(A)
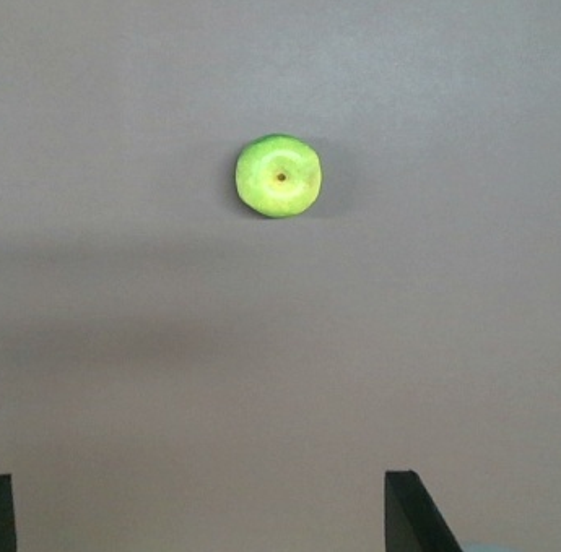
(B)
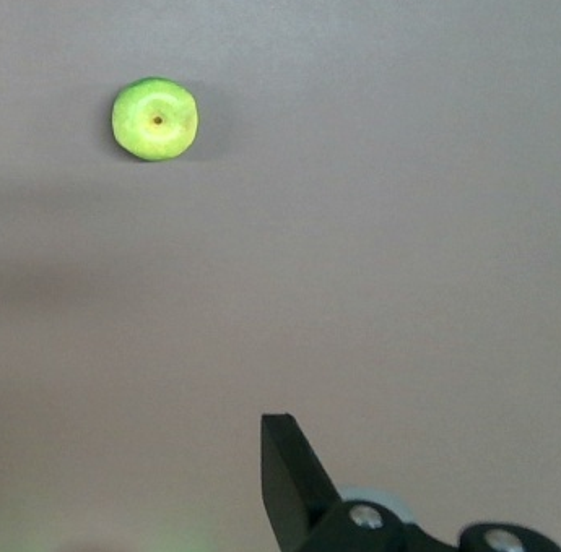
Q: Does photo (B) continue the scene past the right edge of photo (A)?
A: Yes.
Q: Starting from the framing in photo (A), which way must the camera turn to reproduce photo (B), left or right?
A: Right.
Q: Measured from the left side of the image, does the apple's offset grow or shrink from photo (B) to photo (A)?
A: Grow.
